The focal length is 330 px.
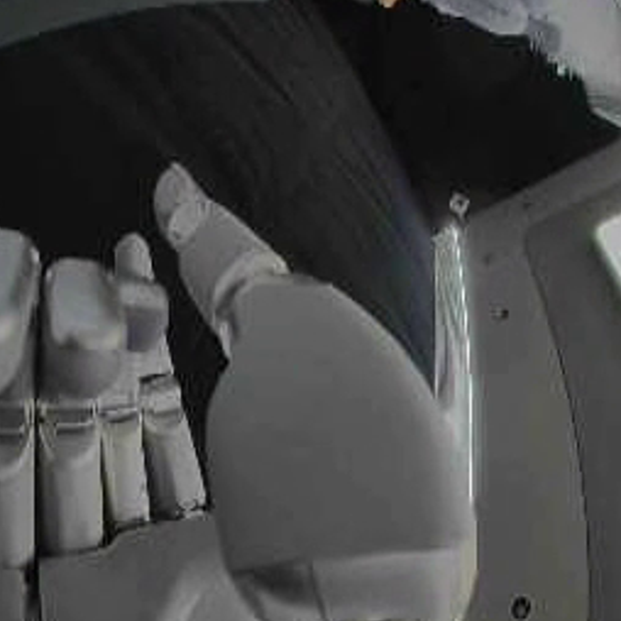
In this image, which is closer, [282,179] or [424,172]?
[282,179]

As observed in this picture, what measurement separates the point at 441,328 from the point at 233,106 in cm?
173.4

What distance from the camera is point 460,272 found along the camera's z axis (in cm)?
251.3

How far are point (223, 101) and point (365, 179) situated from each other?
1023mm

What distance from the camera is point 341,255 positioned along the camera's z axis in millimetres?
1369

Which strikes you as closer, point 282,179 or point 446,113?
point 282,179

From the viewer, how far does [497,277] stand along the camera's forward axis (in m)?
2.266

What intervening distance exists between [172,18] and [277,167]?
0.582m

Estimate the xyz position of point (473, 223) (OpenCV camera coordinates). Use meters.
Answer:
(1.443, -0.590, 2.770)

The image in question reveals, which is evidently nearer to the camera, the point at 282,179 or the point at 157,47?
the point at 157,47

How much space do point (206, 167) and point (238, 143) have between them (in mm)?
193

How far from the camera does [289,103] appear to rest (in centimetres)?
138.4

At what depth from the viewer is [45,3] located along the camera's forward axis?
171 mm

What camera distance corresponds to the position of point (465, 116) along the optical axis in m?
2.460

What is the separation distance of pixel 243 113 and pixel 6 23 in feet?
3.303

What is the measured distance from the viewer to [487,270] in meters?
2.364

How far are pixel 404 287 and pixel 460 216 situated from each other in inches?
56.32

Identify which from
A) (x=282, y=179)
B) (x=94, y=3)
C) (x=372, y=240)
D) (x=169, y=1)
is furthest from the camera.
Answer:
(x=372, y=240)

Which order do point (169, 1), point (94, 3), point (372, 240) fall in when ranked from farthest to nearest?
point (372, 240) → point (169, 1) → point (94, 3)

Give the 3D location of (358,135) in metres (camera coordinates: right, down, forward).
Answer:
(0.327, -0.849, 1.965)

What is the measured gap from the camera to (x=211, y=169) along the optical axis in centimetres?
89.0

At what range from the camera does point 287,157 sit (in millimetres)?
1238

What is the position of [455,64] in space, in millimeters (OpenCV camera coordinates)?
(1231, -1493, 2294)
